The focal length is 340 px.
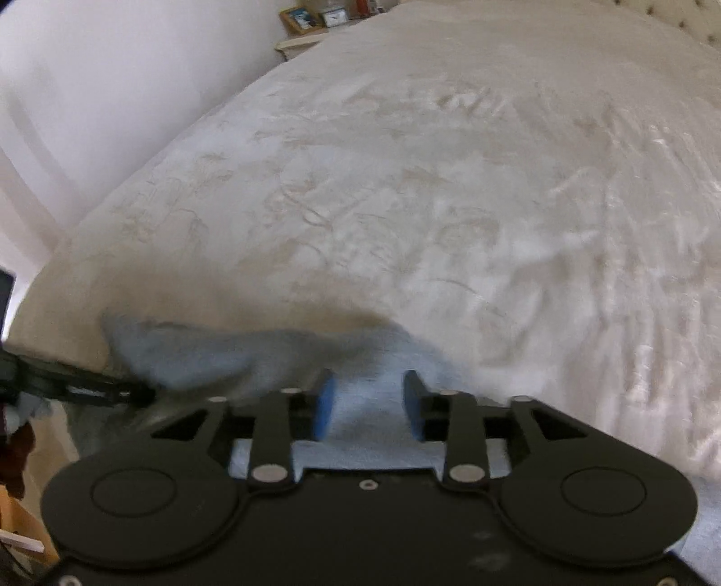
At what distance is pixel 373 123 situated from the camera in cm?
42.3

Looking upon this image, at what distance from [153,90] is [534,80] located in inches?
52.11

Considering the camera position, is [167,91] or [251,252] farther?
[167,91]

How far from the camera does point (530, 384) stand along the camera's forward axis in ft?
0.673

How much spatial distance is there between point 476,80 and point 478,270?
413 mm

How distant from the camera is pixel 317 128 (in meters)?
0.450

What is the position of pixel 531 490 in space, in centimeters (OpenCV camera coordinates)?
(3.0, 3.4, 4.9)

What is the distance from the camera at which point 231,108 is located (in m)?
0.578

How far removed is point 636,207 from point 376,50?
70.2 centimetres

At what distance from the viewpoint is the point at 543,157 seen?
0.320m

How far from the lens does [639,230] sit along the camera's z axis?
0.242 metres

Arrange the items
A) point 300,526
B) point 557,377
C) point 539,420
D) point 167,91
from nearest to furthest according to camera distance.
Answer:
1. point 300,526
2. point 539,420
3. point 557,377
4. point 167,91

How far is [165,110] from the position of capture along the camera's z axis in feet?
3.329

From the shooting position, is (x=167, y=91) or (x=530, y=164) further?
(x=167, y=91)

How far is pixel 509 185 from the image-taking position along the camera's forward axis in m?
0.306

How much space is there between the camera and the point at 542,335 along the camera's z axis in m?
0.222

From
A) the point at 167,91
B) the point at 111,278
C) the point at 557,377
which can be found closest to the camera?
the point at 557,377

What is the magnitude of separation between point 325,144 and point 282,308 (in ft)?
0.844

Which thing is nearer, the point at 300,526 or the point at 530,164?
the point at 300,526

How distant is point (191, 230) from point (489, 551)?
44.4cm

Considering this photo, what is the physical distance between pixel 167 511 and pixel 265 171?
441 millimetres

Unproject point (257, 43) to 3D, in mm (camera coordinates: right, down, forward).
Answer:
(-559, -1323, 1246)

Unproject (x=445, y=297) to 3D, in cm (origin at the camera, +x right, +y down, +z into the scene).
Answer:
(6.1, -0.6, 25.7)
